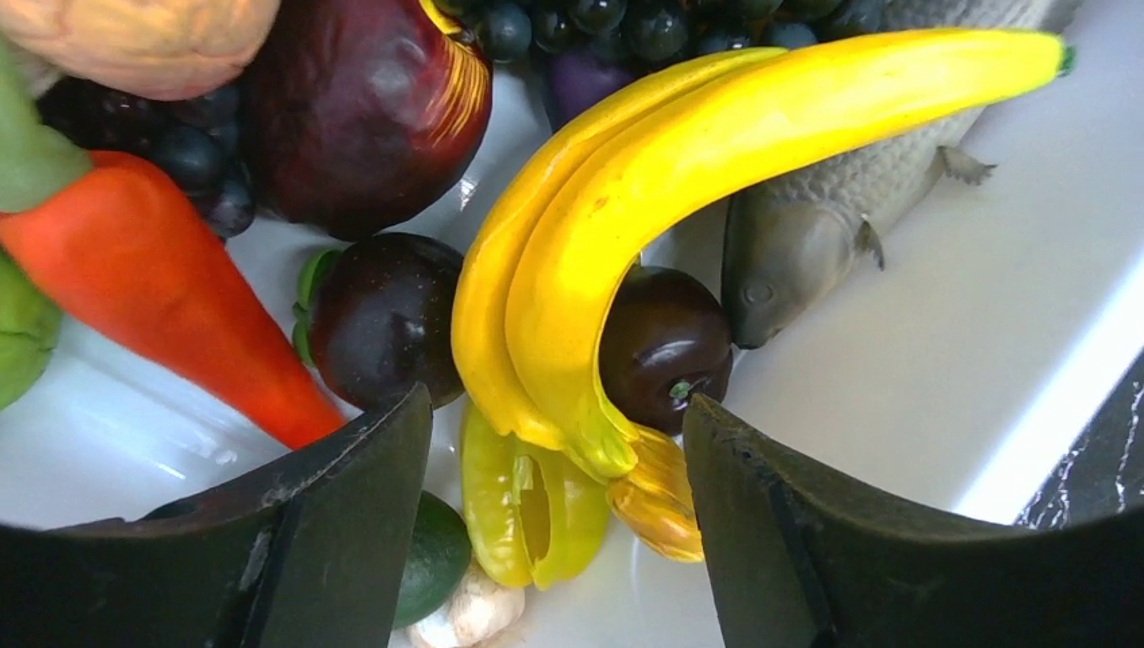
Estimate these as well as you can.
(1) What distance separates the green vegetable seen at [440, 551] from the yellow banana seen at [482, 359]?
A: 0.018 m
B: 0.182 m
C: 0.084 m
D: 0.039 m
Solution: C: 0.084 m
